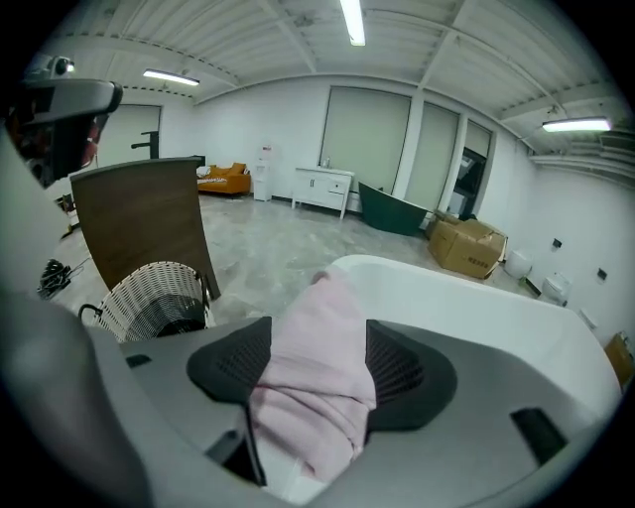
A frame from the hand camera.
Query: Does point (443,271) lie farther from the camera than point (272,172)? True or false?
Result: false
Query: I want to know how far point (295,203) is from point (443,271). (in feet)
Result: 8.4ft
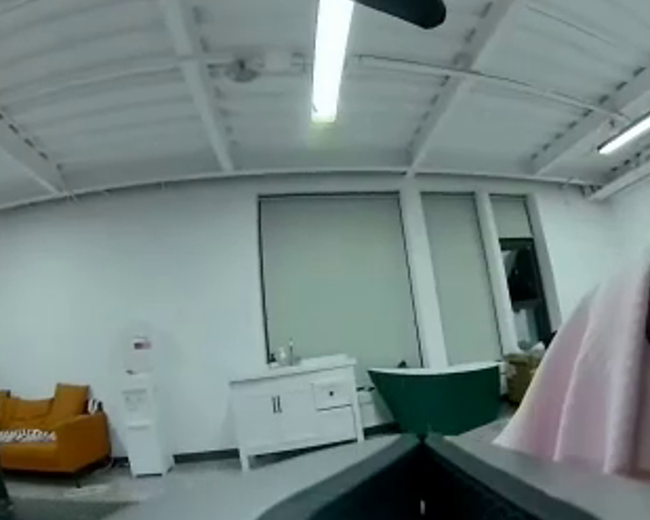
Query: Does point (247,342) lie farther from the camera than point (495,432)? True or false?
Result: true
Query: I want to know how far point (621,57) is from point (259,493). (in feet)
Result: 11.0ft
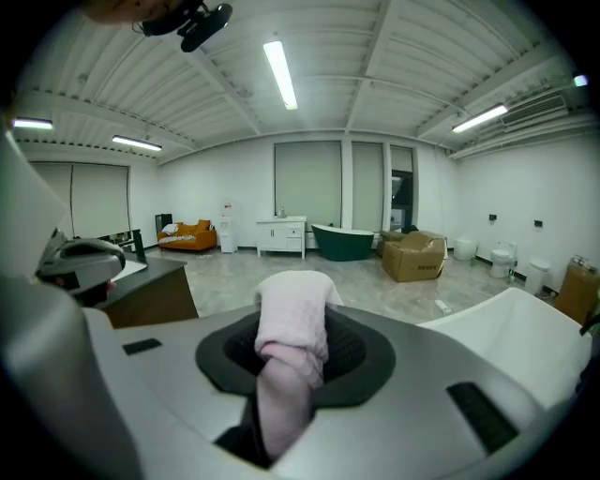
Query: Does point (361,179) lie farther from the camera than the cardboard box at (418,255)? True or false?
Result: true
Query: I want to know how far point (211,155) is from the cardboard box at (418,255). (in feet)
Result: 15.7ft
